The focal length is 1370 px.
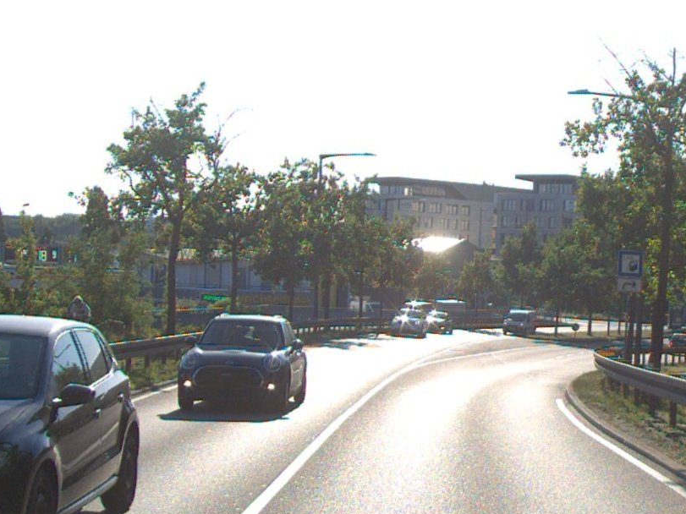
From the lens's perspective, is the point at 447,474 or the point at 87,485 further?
the point at 447,474

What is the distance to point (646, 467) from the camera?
1395 cm

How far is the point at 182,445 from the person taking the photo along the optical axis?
51.7ft

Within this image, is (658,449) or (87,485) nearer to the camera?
(87,485)

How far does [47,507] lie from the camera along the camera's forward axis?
29.0 feet

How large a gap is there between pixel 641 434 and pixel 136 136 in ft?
67.6

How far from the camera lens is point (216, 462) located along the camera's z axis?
1428 centimetres

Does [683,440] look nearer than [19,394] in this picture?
No

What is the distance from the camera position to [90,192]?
118ft

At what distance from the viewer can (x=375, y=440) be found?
16.7 metres

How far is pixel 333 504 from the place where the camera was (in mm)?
11134

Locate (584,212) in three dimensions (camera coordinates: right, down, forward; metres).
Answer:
(6.35, -1.13, 35.77)

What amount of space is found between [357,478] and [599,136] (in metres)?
12.3

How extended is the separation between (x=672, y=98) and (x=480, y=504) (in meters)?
13.7

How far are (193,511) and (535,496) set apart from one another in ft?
9.53

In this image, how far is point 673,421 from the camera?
62.0ft

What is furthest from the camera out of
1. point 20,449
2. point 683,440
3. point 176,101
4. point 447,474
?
point 176,101

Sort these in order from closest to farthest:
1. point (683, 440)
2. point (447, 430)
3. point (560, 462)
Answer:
point (560, 462) → point (683, 440) → point (447, 430)

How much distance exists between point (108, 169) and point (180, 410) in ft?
53.2

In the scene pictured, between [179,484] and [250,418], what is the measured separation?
7521 millimetres

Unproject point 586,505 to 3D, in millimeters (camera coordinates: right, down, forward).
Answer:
(1997, 1952, 11046)

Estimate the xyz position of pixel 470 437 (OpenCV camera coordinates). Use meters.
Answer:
(1.63, 2.21, 17.43)

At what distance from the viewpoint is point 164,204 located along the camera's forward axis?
3641cm
